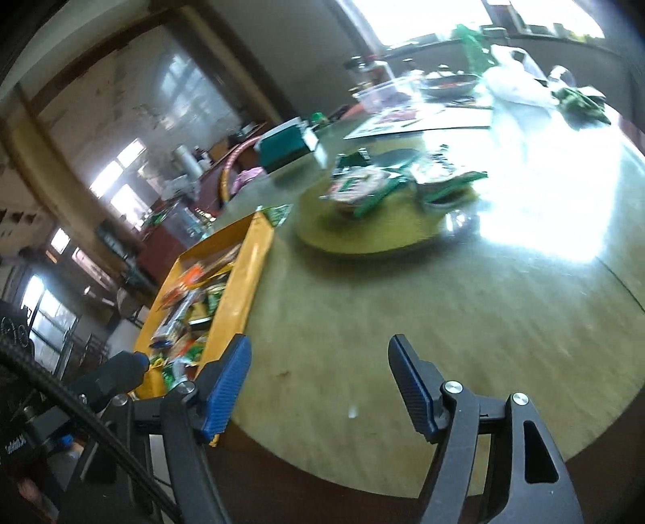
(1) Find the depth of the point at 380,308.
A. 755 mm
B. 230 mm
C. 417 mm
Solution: B
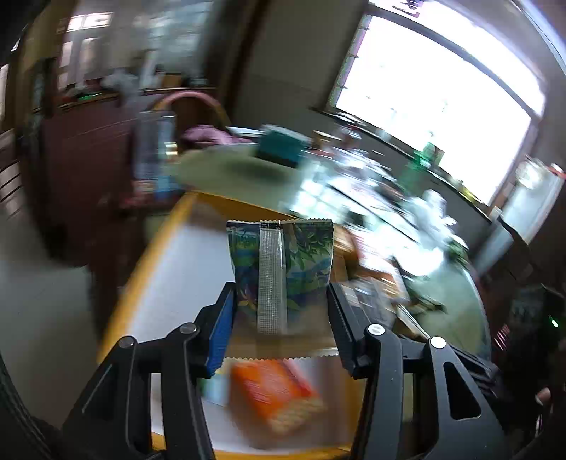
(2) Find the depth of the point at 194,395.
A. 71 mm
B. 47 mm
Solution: B
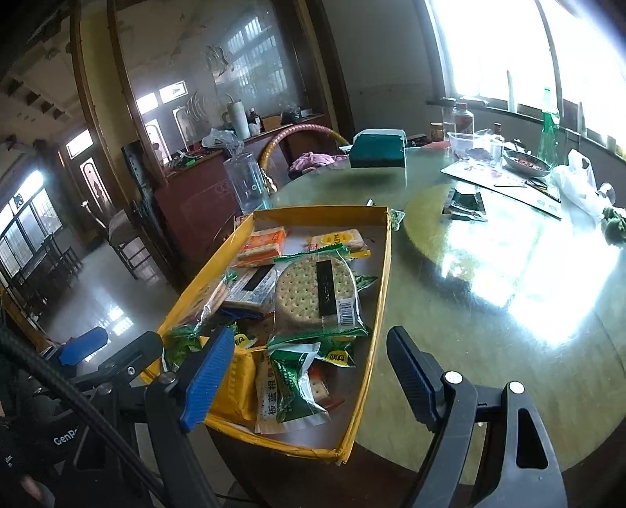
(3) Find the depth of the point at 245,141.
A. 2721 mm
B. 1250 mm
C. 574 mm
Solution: B
